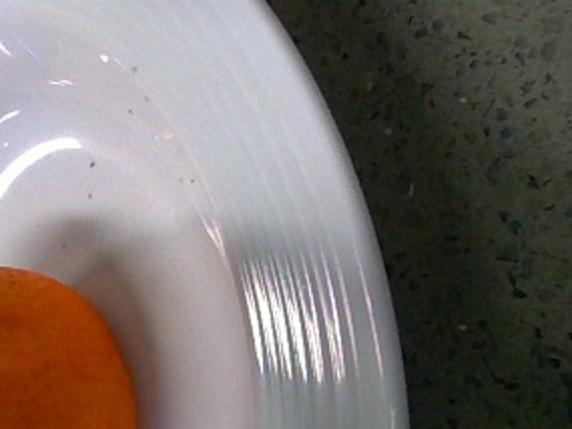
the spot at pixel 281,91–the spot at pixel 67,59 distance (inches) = 2.8
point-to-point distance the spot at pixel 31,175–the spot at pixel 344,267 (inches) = 4.5
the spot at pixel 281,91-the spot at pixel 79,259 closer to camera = spot at pixel 281,91
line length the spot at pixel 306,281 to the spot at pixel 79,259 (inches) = 3.6
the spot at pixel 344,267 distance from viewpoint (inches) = 4.5
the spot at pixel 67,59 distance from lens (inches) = 6.7
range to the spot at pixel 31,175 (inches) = 7.9
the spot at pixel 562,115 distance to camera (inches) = 4.9
